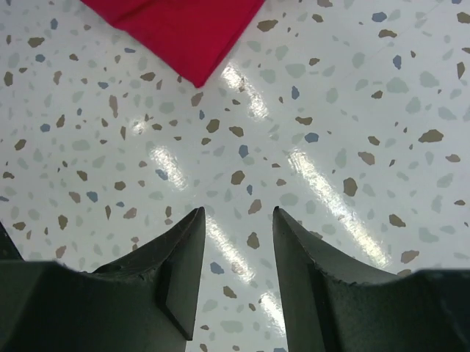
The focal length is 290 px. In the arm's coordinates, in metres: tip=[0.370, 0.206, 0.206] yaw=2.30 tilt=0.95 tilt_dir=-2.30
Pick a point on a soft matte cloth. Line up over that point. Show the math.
Soft matte cloth: at (192, 33)
Spot straight below the gripper: (265, 206)
Error right in the image ≈ -0.087 m
Error up in the image ≈ 0.209 m
Image right, in the arm's axes = (cos(yaw), sin(yaw)) = (cos(2.30), sin(2.30)) = (-0.666, 0.746)
Image up, in the arm's axes = (-sin(yaw), cos(yaw)) = (-0.746, -0.666)
Move = error right · image right + error up · image up = -0.087 · (-0.666, 0.746) + 0.209 · (-0.746, -0.666) = (-0.098, -0.204) m
Target = tip + move = (0.370, 0.206) + (-0.098, -0.204) = (0.272, 0.002) m
Distance to move = √((-0.098)² + (-0.204)²) = 0.226 m
Lined up before moving (within 0.02 m)? 0.226 ≥ 0.02, so no
